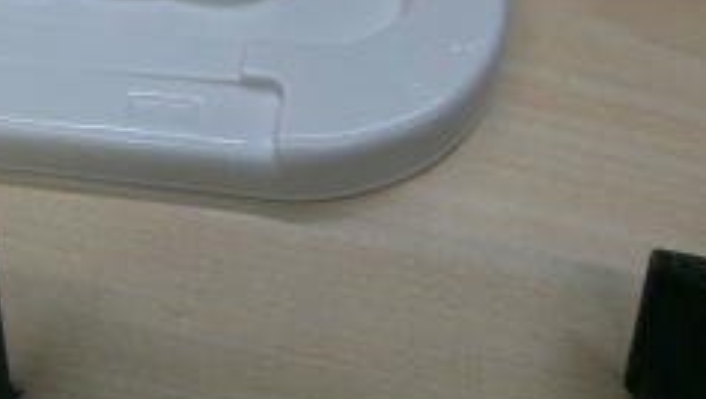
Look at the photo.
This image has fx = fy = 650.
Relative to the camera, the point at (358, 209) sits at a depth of 4.4 inches.
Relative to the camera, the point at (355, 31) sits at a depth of 4.8 inches.
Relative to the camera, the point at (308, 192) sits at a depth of 4.3 inches.
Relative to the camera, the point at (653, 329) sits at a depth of 3.4 inches.
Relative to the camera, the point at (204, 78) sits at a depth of 4.2 inches.
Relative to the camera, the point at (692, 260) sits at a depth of 3.3 inches.
